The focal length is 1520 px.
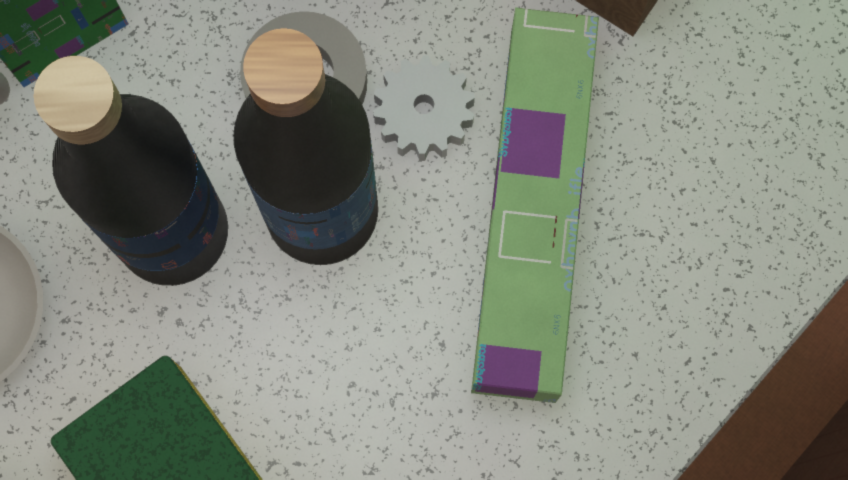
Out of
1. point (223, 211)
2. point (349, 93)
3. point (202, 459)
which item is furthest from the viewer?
point (223, 211)

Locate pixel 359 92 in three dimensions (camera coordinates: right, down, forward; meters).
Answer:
(-0.034, -0.077, 0.796)

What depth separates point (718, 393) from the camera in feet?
2.56

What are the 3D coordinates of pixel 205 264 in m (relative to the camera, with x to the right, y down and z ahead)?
(-0.112, 0.013, 0.780)

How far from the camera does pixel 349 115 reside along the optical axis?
64.6 centimetres

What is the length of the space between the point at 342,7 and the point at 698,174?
0.694 feet

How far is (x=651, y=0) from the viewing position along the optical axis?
0.79 meters

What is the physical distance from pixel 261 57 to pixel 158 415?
235mm

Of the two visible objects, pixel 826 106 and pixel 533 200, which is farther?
pixel 826 106

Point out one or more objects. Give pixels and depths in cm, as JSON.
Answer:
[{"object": "bottle", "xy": [305, 151], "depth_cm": 63.0}]

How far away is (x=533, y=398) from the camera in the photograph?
77.1 centimetres

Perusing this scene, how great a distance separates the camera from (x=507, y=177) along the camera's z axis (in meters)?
0.77

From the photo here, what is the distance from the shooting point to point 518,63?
0.78m

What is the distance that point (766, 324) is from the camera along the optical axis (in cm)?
78.9

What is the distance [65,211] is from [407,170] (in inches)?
7.14

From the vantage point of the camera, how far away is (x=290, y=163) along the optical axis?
63.6 cm

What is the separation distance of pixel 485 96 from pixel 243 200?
0.461 ft

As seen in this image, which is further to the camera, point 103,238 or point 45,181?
point 45,181
